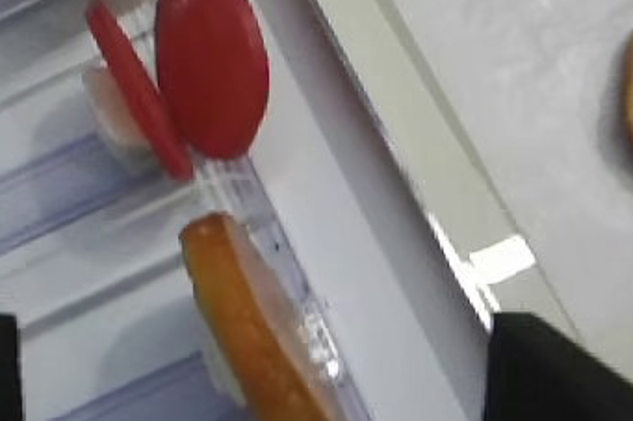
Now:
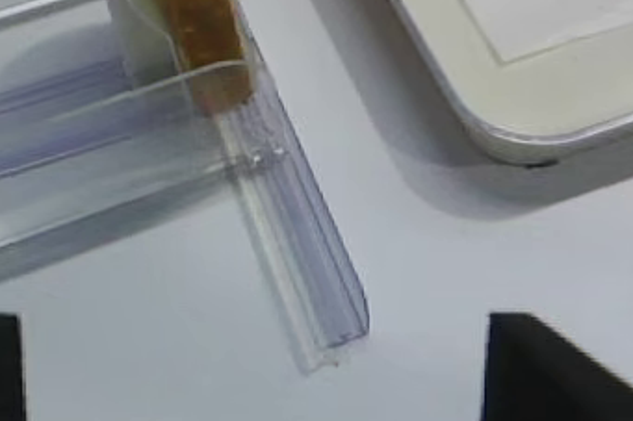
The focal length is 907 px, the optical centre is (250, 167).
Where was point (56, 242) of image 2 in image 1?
out of view
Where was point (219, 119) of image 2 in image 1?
hidden
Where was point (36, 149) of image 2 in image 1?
out of view
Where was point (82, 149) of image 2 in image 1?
out of view
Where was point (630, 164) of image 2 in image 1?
out of view
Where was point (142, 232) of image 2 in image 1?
out of view
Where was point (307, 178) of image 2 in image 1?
out of view
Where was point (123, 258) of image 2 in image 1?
out of view
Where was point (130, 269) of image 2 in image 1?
out of view
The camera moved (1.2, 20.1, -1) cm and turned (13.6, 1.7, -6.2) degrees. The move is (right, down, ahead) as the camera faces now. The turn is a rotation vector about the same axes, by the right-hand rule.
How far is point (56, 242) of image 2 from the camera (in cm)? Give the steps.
In image 1: out of view, so can't triangulate
Depth ≈ 31.8 cm
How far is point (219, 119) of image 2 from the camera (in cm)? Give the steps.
In image 1: hidden, so can't triangulate
Depth ≈ 33.9 cm
